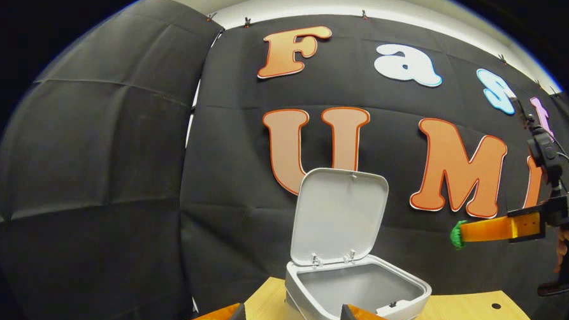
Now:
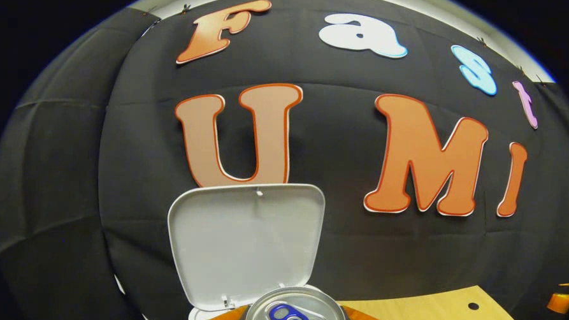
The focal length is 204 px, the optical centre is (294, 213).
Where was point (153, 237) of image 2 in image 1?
[228, 221]
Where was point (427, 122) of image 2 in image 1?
[457, 140]
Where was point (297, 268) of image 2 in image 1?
[365, 239]
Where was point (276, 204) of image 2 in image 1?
[360, 187]
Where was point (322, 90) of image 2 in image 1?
[380, 113]
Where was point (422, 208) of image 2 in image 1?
[454, 208]
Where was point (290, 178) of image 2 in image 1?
hidden
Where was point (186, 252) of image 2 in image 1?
[301, 212]
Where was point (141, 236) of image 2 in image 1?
[215, 221]
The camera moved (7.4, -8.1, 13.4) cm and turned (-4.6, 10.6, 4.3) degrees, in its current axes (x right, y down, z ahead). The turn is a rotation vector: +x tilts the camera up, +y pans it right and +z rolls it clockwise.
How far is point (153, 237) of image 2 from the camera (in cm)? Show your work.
Match in image 1: (228, 221)
Lens distortion: too large to triangulate
Depth ≈ 52.6 cm
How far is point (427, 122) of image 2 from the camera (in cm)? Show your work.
Match in image 1: (457, 140)
Lens distortion: too large to triangulate
Depth ≈ 37.3 cm
